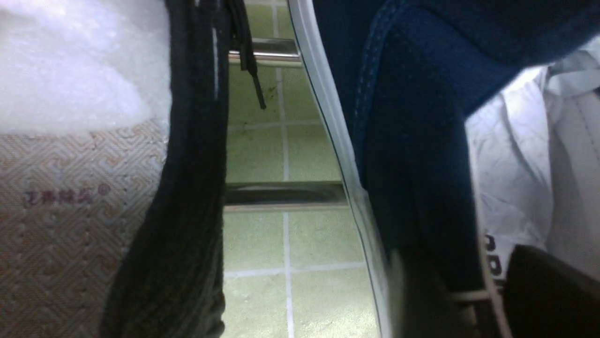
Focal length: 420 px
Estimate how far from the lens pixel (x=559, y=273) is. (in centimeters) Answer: The camera is 10.1 centimeters from pixel (x=559, y=273).
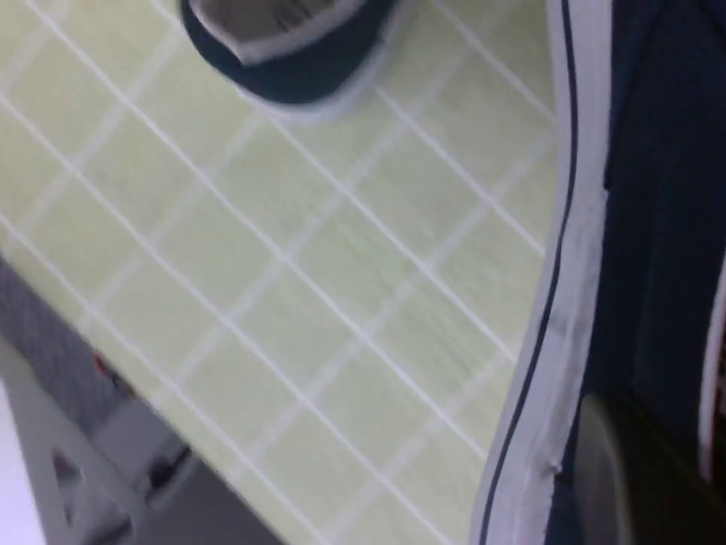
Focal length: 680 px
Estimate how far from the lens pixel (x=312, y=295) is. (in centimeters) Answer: The camera is 30.4 centimeters from pixel (x=312, y=295).
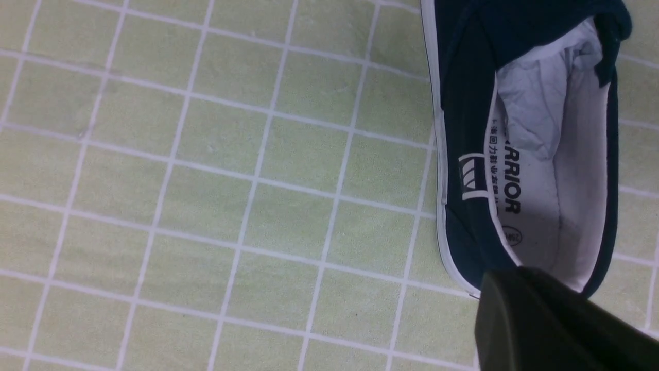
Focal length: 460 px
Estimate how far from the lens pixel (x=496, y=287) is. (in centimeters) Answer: The camera is 10.5 centimeters from pixel (x=496, y=287).
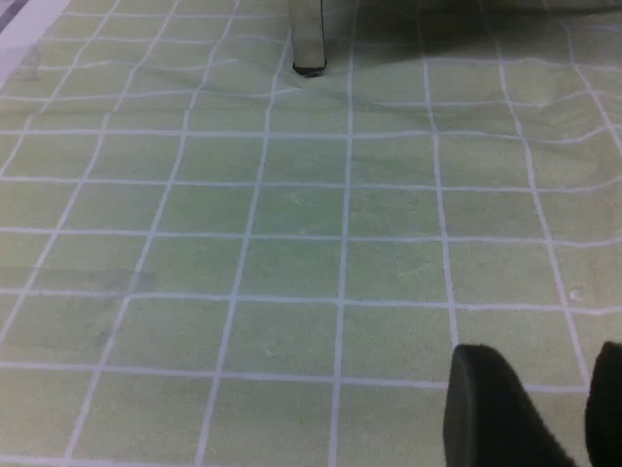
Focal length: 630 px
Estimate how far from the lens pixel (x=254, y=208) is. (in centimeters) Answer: The camera is 34.8 centimeters from pixel (x=254, y=208).
